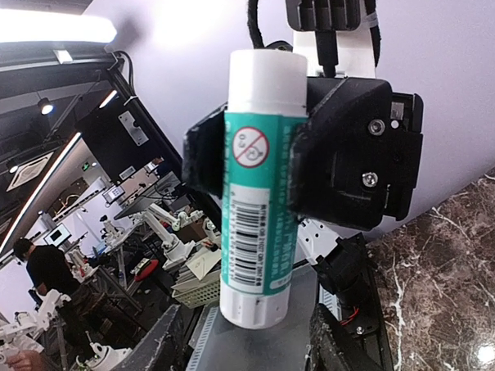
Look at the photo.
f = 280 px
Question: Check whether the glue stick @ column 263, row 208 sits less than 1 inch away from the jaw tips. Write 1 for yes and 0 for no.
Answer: 0

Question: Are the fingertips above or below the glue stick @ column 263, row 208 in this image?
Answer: below

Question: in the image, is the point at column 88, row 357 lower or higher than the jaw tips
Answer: lower

